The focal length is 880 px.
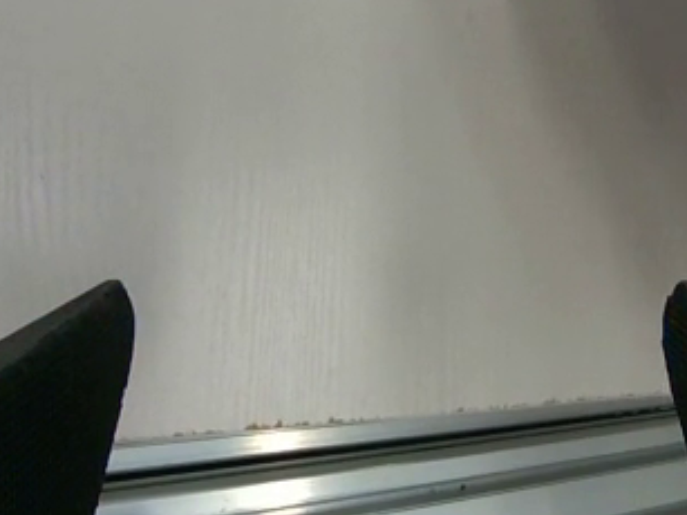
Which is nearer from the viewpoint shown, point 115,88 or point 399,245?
point 115,88

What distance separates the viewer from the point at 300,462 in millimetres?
335

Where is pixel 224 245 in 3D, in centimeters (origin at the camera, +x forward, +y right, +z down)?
(31.6, -4.1, -0.5)

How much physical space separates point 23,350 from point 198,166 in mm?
197

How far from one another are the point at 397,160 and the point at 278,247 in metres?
0.06

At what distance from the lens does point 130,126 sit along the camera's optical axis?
29.7cm

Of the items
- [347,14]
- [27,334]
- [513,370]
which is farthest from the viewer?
[513,370]

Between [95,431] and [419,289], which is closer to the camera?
[95,431]

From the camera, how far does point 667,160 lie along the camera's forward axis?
0.42m

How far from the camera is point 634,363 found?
1.371ft

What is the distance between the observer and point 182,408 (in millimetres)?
311

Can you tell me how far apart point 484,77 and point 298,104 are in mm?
89

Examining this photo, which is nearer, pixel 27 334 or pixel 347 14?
pixel 27 334

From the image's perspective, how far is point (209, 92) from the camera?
310 mm

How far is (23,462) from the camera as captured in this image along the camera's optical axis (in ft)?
0.37

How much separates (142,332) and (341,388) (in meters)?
0.08

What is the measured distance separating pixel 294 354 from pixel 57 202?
10.0cm

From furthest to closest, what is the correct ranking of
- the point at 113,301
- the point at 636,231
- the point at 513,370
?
the point at 636,231, the point at 513,370, the point at 113,301

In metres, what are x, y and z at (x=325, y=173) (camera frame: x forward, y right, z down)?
(0.333, -0.006, -0.032)

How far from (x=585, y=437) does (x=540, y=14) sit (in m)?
0.20

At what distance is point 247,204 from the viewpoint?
319mm

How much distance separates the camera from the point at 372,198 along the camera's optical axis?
1.127 ft

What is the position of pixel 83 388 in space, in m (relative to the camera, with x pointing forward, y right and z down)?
(0.132, -0.037, 0.019)
